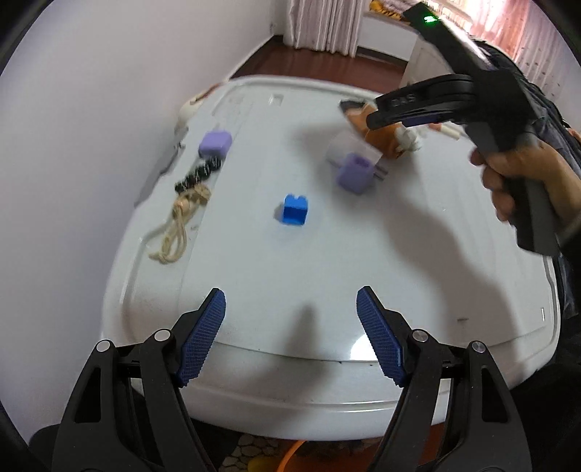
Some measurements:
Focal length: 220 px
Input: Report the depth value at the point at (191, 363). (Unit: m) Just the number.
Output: 0.068
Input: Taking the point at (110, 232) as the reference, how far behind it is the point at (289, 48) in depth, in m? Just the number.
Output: 0.877
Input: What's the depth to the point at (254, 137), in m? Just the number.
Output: 0.234
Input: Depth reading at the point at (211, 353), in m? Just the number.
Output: 0.136
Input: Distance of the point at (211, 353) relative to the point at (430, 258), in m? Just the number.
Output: 0.205
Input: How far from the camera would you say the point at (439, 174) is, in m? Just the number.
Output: 0.238
